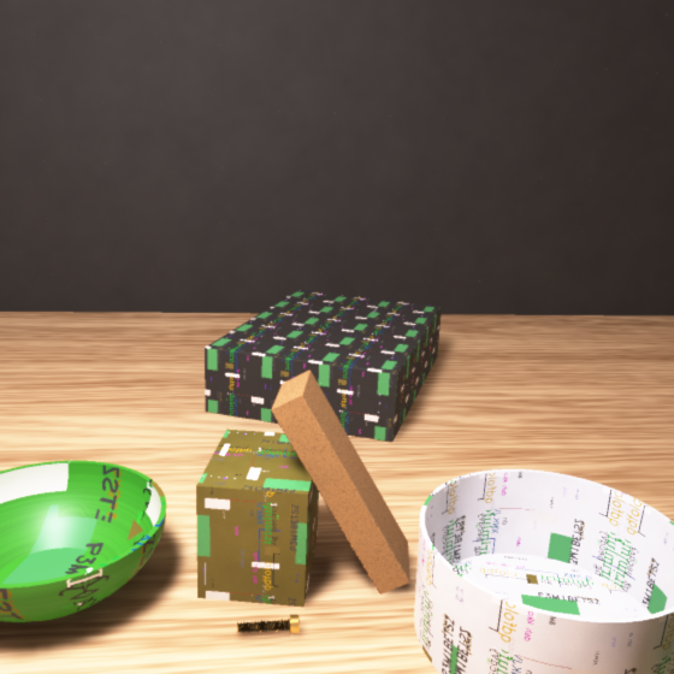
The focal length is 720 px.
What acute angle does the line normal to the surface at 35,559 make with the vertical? 1°
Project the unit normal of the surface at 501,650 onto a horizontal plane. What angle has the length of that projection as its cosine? 2°
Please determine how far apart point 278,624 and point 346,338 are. 34 centimetres
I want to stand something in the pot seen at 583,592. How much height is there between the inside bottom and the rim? 6 centimetres
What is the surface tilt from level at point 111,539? 39°
